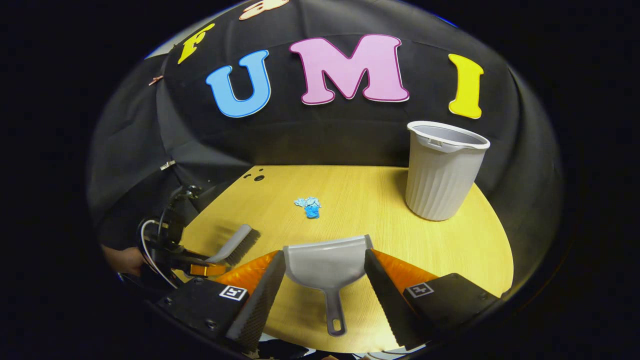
Determine whether the surface at column 420, row 256 is positioned farther from the camera than the surface at column 277, row 127.
Answer:
no
Depth-wise, the surface at column 406, row 267 or the surface at column 291, row 184: which comes first?
Answer:
surface at column 406, row 267
Give me the depth of the surface at column 254, row 86. Report lengths in millimetres.
Answer:
433
Please give distance of the surface at column 392, row 147 from the surface at column 277, row 127. Report lengths in millimetres.
Answer:
447
If I'm looking through this camera, how far away is the surface at column 365, row 163? Report lengths in millimetres.
Answer:
629
How far back from the lens is the surface at column 392, row 147? Report lengths in millimetres.
Answer:
539
